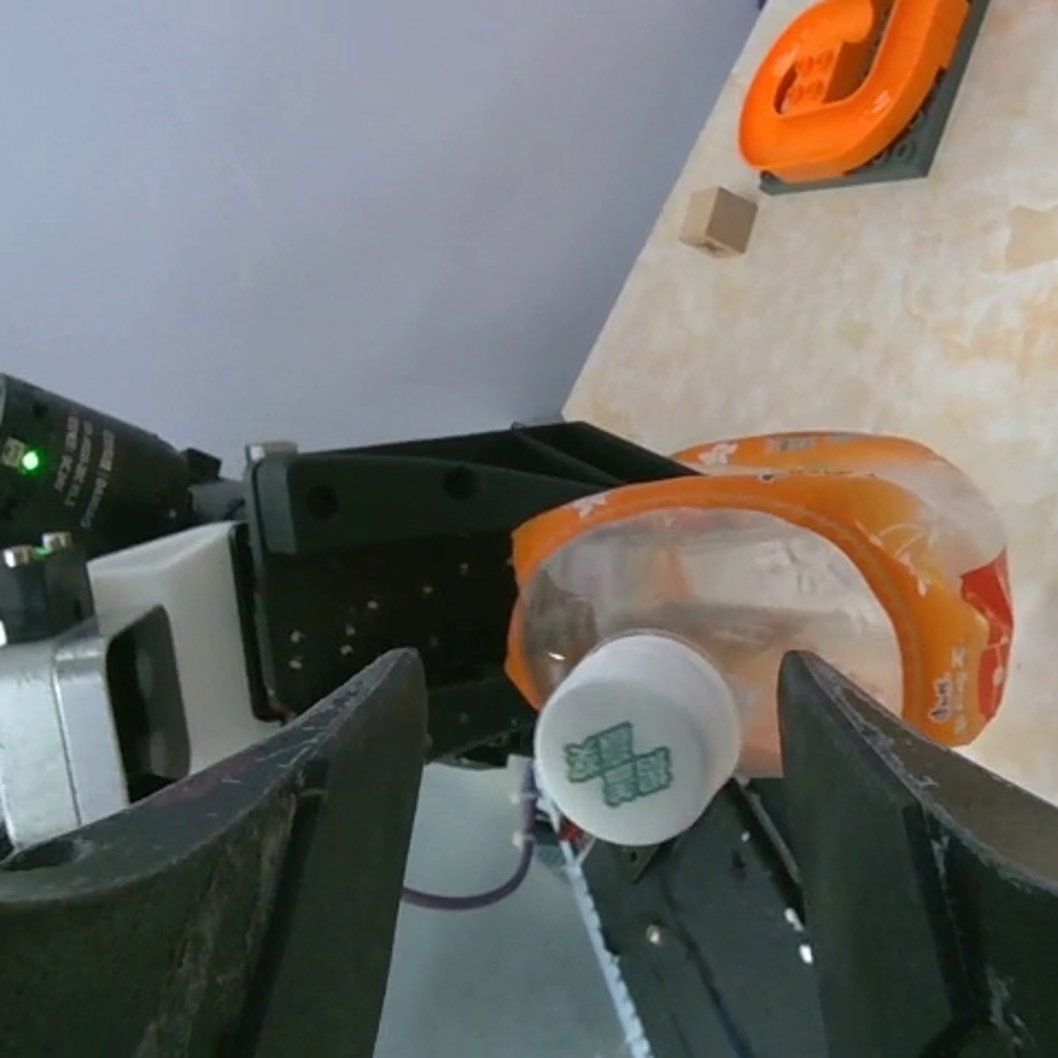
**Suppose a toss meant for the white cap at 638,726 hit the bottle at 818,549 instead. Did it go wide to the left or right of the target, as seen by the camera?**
right

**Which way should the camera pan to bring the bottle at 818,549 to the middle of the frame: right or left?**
right

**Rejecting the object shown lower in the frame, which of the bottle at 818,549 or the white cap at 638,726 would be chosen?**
the bottle

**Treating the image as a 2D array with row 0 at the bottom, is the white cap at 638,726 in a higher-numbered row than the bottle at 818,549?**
no

